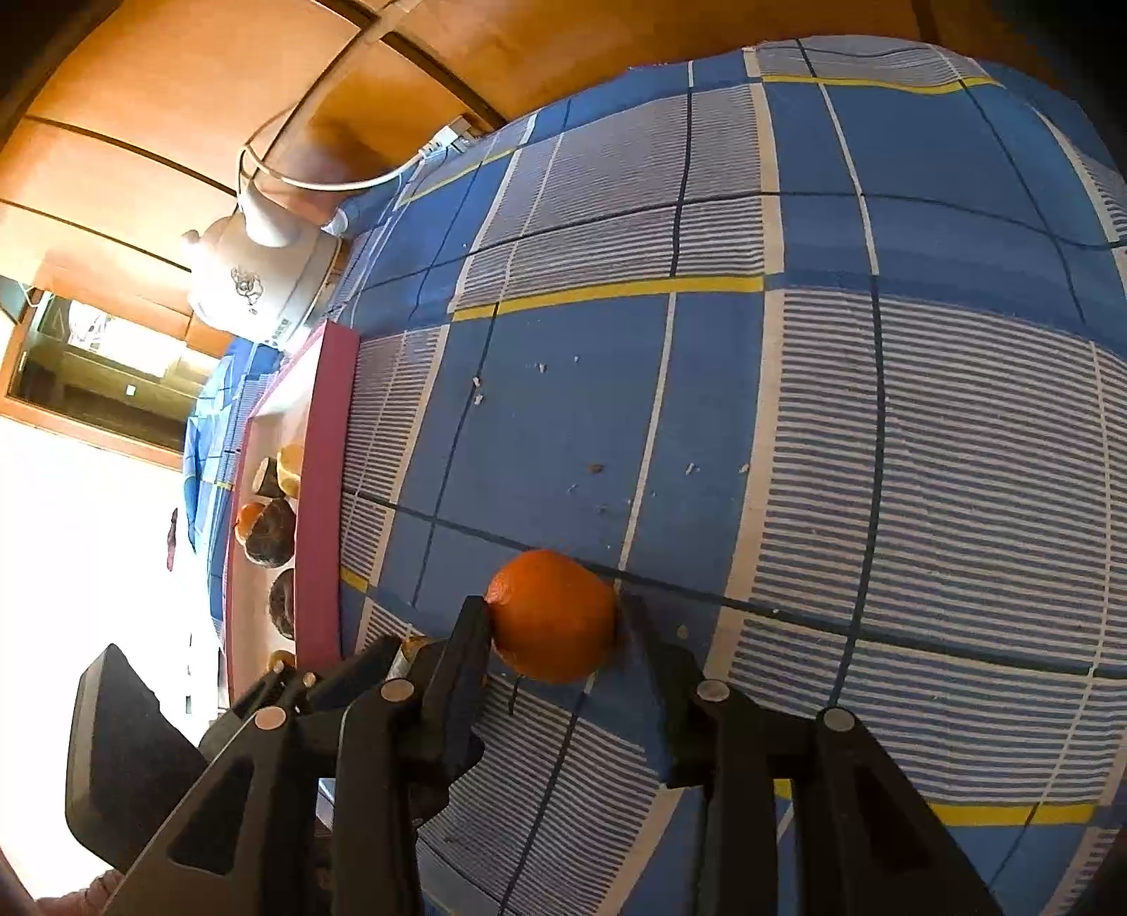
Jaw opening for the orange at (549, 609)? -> 4.0cm.
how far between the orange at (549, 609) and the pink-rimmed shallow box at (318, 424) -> 21.1cm.
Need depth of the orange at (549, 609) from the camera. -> 11.4cm.
